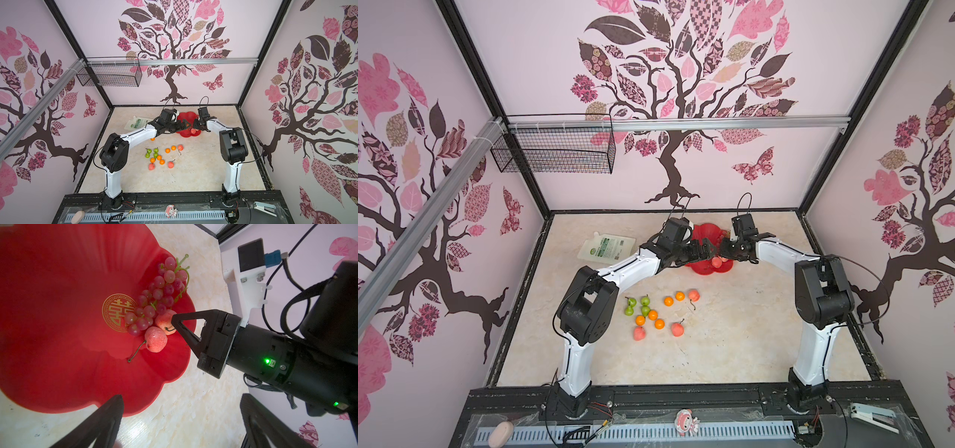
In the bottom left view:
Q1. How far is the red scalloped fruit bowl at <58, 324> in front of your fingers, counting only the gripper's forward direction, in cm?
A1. 6.9 cm

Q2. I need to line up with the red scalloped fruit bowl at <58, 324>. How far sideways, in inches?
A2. left: 5.4 in

